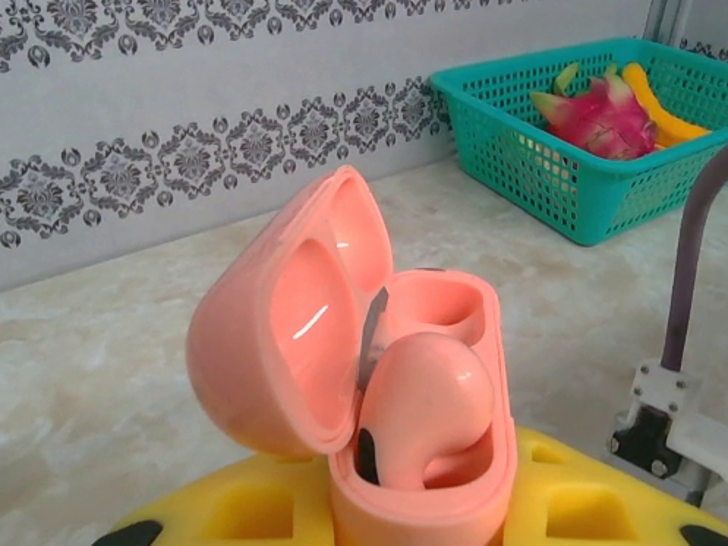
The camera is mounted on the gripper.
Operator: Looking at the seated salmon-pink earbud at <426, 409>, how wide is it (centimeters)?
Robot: 1.4 cm
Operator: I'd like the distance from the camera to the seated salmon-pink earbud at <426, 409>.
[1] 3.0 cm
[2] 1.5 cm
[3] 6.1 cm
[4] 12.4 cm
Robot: 3
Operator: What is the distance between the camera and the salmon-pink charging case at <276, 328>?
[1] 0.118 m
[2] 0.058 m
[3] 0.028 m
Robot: 2
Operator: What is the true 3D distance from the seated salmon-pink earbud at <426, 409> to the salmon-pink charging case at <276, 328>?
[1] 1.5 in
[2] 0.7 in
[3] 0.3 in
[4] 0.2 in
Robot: 2
